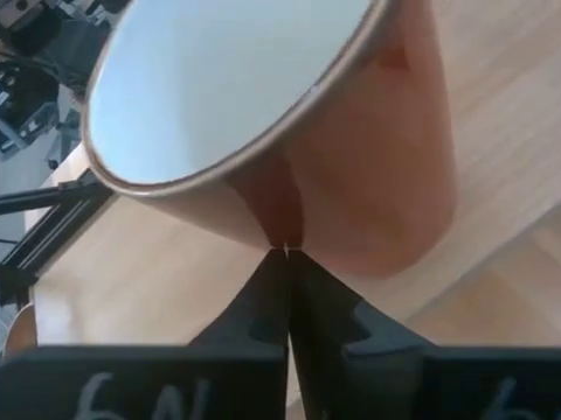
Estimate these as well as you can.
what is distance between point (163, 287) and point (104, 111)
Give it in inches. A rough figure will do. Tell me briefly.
The actual distance between point (163, 287) and point (104, 111) is close to 5 inches.
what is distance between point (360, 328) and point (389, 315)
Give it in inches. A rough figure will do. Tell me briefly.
The actual distance between point (360, 328) and point (389, 315) is close to 4 inches.
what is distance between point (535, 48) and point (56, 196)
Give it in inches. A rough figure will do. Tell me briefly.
The actual distance between point (535, 48) and point (56, 196) is close to 23 inches.
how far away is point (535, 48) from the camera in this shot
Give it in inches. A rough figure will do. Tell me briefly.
The camera sees point (535, 48) at a depth of 6 inches.
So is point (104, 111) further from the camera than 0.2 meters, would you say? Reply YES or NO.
NO
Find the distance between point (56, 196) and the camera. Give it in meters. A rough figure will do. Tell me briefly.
Point (56, 196) lies at roughly 0.54 meters from the camera.
